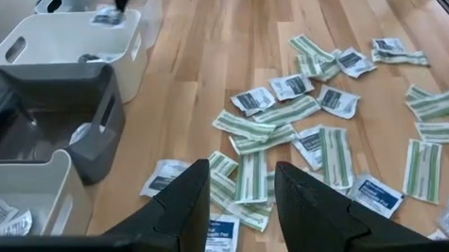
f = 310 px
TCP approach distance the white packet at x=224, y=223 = 17 centimeters
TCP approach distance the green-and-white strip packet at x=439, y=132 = 26 centimeters
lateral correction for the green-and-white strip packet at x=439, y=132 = Right
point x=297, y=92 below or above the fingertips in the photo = Above
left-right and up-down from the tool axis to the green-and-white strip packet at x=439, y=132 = 26 centimeters right, 8 centimeters down
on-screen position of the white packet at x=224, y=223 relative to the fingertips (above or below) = Below
